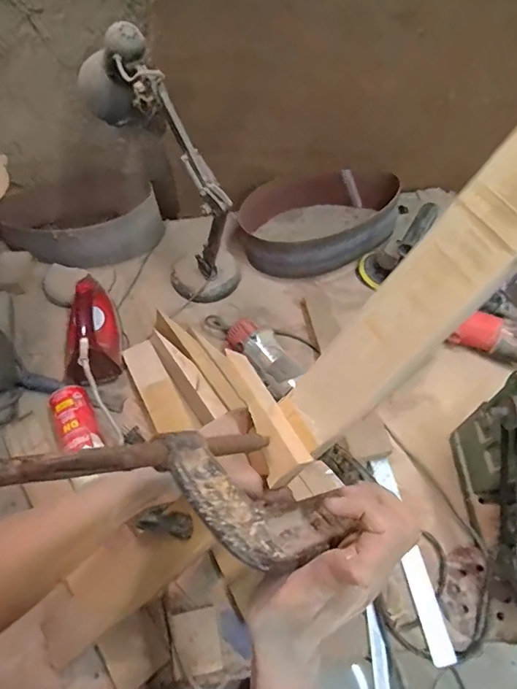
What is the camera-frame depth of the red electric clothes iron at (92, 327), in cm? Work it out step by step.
Opposite edges: (85, 277), (84, 385)
Physical size across the line of sight ≈ 19.9 cm
Apparent size = √((85 − 84)² + (385 − 277)²) = 108 px
Focal length ≈ 450 px
Depth = focal length × physical size / apparent size = 450 × 19.9 / 108 = 82.9 cm
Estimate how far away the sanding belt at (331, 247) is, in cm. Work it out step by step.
Opposite edges: (235, 237), (397, 213)
Physical size across the line of sight ≈ 35.1 cm
Apparent size = √((397 − 235)² + (237 − 213)²) = 164 px
Depth = focal length × physical size / apparent size = 450 × 35.1 / 164 = 96.3 cm
